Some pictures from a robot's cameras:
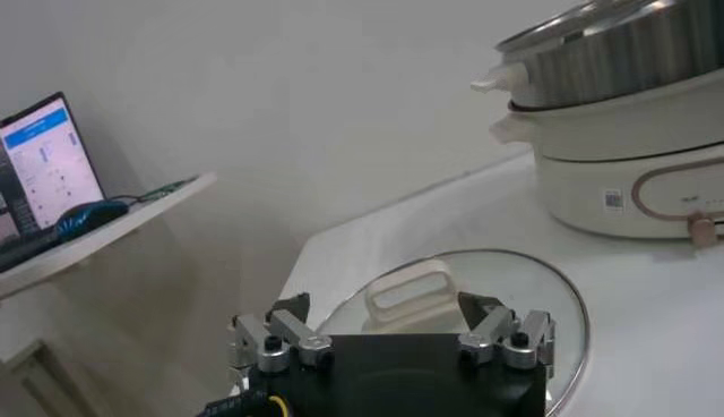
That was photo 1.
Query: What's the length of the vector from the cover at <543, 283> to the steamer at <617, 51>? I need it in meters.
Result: Straight-line distance, the cover at <543, 283> to the steamer at <617, 51>: 0.206 m.
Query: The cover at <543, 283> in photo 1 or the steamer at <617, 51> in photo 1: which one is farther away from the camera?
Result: Measured from the camera, the farther of the cover at <543, 283> in photo 1 and the steamer at <617, 51> in photo 1 is the cover.
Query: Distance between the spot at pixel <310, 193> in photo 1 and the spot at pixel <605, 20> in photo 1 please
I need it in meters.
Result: The distance from the spot at pixel <310, 193> in photo 1 to the spot at pixel <605, 20> in photo 1 is 0.594 m.
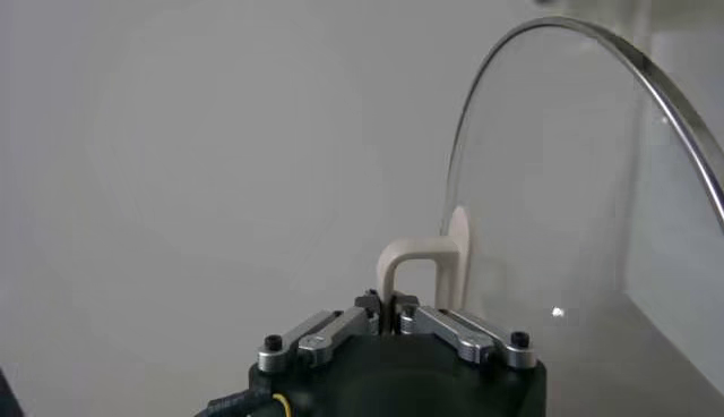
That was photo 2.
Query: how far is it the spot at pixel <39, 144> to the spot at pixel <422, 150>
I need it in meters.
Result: Between the spot at pixel <39, 144> and the spot at pixel <422, 150>, the distance is 0.744 m.
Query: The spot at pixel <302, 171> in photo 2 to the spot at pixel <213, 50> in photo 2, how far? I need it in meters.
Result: The real-world distance between the spot at pixel <302, 171> in photo 2 and the spot at pixel <213, 50> in photo 2 is approximately 0.249 m.
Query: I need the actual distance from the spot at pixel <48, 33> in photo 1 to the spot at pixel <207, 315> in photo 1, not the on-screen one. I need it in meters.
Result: distance from the spot at pixel <48, 33> in photo 1 to the spot at pixel <207, 315> in photo 1 is roughly 0.677 m
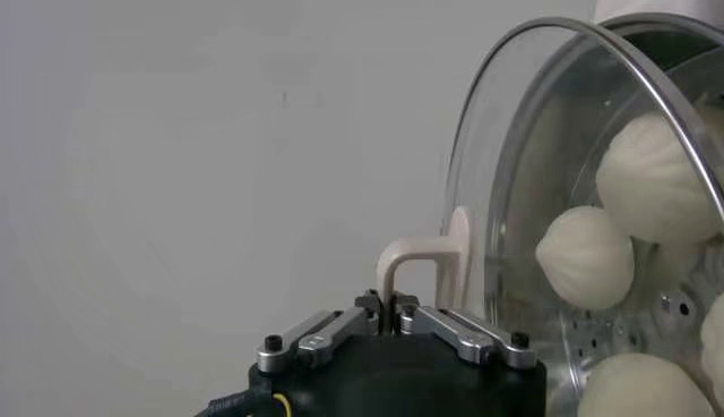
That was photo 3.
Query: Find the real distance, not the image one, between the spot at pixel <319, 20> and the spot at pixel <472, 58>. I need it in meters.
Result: The vector from the spot at pixel <319, 20> to the spot at pixel <472, 58> has a length of 0.209 m.
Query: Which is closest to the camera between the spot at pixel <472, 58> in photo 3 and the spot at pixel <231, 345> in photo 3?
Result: For the spot at pixel <472, 58> in photo 3 versus the spot at pixel <231, 345> in photo 3, closer to the camera is the spot at pixel <472, 58> in photo 3.
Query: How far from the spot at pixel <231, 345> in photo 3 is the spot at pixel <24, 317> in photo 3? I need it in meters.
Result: distance from the spot at pixel <24, 317> in photo 3 to the spot at pixel <231, 345> in photo 3 is roughly 0.341 m
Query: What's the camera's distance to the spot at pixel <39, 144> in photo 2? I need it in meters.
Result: Looking through the camera, the spot at pixel <39, 144> in photo 2 is about 0.727 m away.
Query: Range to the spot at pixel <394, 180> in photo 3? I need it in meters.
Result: The depth of the spot at pixel <394, 180> in photo 3 is 0.517 m.
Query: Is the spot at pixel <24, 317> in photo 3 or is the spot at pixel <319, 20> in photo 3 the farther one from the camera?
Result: Checking the spot at pixel <24, 317> in photo 3 against the spot at pixel <319, 20> in photo 3, the farther from the camera turns out to be the spot at pixel <24, 317> in photo 3.
